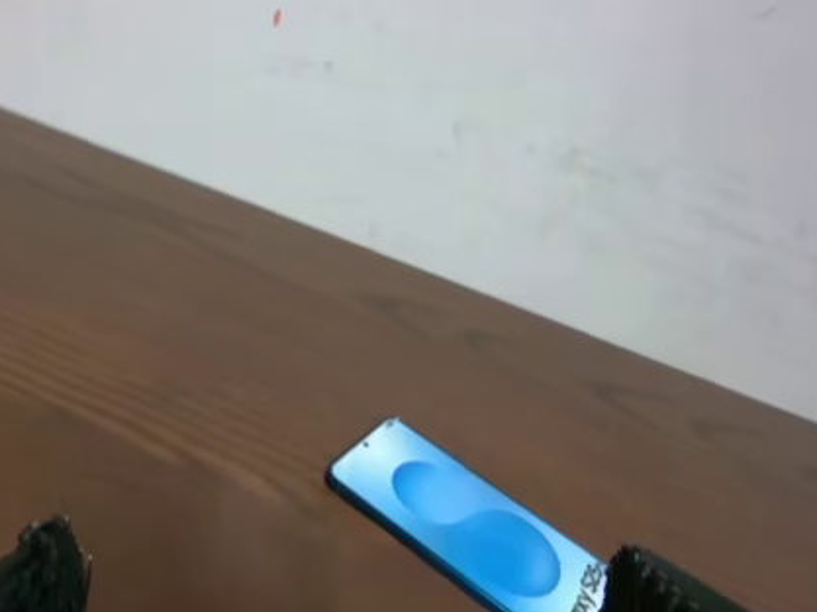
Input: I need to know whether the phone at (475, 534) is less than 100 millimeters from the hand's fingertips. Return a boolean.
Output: false
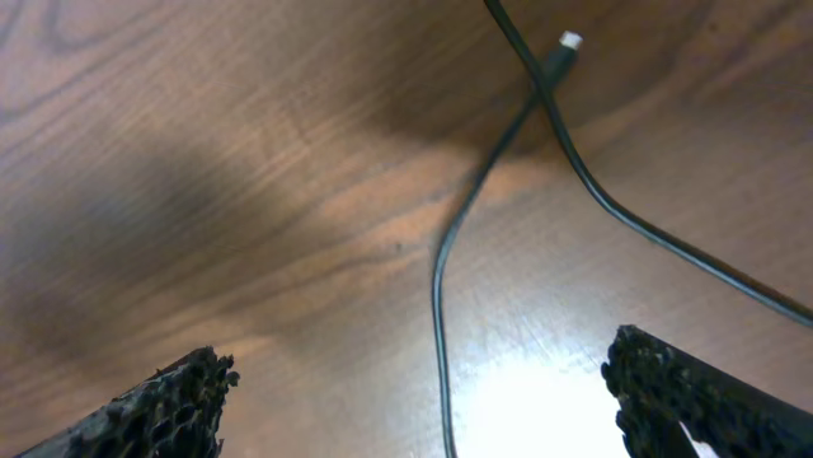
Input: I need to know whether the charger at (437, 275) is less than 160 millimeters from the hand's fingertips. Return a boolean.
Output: true
